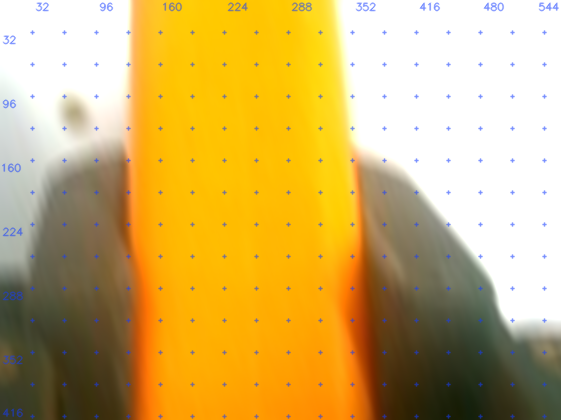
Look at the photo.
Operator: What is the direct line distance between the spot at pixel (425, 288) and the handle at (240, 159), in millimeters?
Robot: around 18 mm
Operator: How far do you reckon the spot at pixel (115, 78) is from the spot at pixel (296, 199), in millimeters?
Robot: around 91 mm
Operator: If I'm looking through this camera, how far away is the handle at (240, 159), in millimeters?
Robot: around 73 mm
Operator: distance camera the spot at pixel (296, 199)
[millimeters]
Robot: around 73 mm
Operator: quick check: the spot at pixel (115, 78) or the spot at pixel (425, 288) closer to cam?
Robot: the spot at pixel (425, 288)
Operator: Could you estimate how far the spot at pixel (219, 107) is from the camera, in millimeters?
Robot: around 74 mm
